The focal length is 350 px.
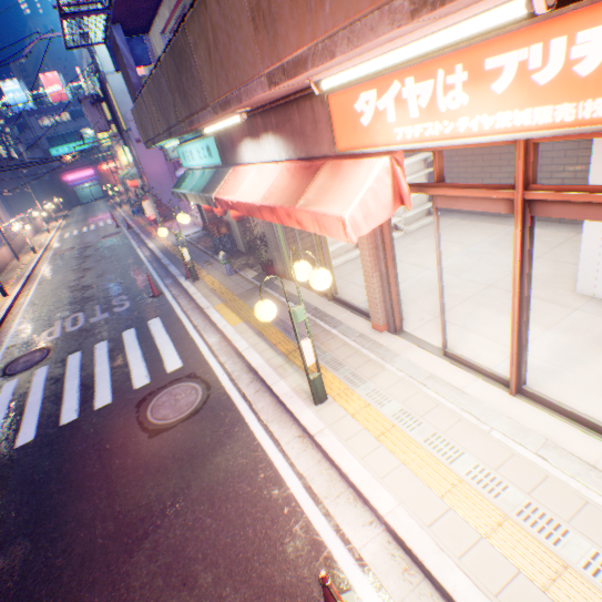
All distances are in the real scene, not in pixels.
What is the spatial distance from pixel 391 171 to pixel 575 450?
12.0 feet

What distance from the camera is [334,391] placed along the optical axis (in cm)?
558

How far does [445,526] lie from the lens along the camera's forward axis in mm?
3623

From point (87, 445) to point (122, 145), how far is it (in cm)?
2753

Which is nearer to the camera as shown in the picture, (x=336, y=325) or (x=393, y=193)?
(x=393, y=193)

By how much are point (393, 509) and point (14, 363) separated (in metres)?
10.7

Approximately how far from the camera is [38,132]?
2193 inches

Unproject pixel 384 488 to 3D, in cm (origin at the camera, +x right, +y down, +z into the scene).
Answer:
(92, 209, 408)

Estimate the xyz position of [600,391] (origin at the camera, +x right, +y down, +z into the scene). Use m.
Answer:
(3.66, 1.11, 4.61)

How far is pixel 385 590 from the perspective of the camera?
11.3ft

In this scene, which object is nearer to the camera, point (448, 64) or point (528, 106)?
point (528, 106)

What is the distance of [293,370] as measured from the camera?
6261 millimetres

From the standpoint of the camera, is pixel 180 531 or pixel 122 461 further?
pixel 122 461

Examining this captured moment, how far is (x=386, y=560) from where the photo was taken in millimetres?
3635

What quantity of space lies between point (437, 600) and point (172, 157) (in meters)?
16.6

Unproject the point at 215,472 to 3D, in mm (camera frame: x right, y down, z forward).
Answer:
(-1213, 2407, 4974)

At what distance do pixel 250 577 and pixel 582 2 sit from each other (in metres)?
5.43

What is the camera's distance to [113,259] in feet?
58.6

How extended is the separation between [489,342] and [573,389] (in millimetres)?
1294

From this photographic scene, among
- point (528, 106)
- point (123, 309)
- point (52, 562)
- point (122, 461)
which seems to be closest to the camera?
point (528, 106)

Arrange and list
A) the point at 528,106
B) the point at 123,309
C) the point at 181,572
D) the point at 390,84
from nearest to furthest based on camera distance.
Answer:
the point at 528,106 → the point at 390,84 → the point at 181,572 → the point at 123,309

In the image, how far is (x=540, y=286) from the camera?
22.6ft

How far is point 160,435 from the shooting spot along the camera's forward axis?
19.2 feet
